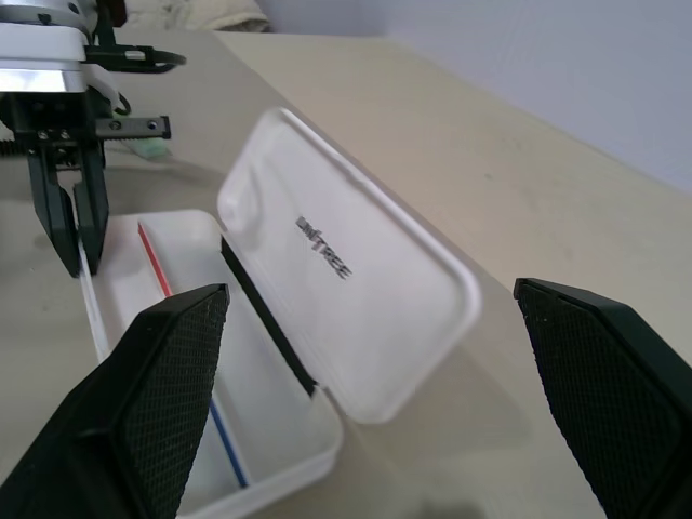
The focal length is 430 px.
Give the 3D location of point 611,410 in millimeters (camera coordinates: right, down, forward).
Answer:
(43, 24, 68)

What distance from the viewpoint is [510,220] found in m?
0.404

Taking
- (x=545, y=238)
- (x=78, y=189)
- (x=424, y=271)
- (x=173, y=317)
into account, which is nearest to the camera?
(x=173, y=317)

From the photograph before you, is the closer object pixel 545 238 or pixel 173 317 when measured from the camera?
pixel 173 317

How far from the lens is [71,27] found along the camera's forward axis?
19.7 centimetres

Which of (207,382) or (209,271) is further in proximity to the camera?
(209,271)

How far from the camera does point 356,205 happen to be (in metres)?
0.214

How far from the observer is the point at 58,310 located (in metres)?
0.236

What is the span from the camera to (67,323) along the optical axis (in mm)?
231

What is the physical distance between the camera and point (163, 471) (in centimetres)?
6.5

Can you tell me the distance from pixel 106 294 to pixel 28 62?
12.3 cm

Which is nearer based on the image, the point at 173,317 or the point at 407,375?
the point at 173,317

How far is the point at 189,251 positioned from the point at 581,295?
0.249 metres

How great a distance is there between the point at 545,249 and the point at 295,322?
0.251m

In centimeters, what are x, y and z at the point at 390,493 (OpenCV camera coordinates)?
(2.3, 10.5, 18.9)

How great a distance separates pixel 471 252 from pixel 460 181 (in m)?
0.126

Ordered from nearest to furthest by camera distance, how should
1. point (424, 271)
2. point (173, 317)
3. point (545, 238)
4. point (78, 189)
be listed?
point (173, 317) < point (424, 271) < point (78, 189) < point (545, 238)

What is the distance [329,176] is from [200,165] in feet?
0.628

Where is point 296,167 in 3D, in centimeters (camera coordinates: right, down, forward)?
(-2.5, -5.3, 25.0)

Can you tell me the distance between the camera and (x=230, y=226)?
290 mm

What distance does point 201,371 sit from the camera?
8.4 cm

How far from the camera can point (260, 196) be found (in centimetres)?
27.3

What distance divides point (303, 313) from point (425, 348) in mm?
79
